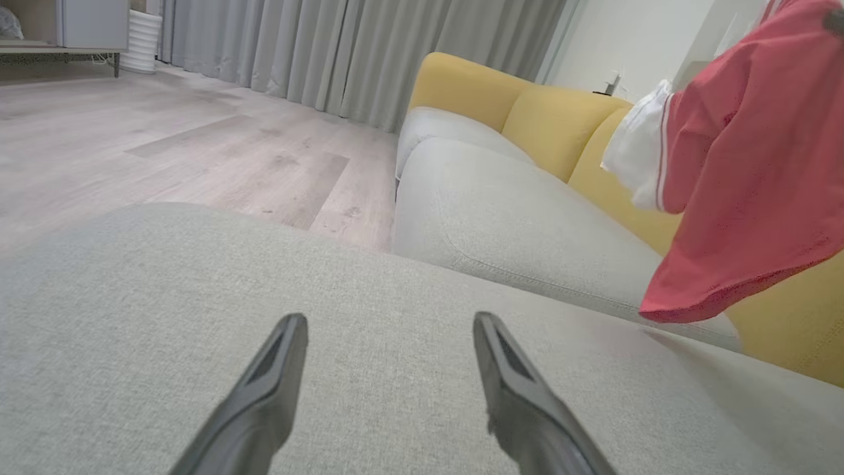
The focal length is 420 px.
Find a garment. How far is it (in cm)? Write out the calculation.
Location: (759, 152)
Edge pixels: (690, 83), (817, 263)
Span in the image = √((817 - 690)² + (263 - 83)²) = 220 px
Actual span ≈ 16.9 cm
Distance = focal length · actual span / span in the image = 420 · 16.9 / 220 = 32.3 cm
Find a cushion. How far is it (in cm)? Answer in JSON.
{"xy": [493, 220], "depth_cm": 71.6}
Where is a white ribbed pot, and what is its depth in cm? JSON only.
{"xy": [144, 28], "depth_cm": 251.1}
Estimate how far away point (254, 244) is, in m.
0.375
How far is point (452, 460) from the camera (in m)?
0.215
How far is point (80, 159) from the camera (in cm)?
129.9
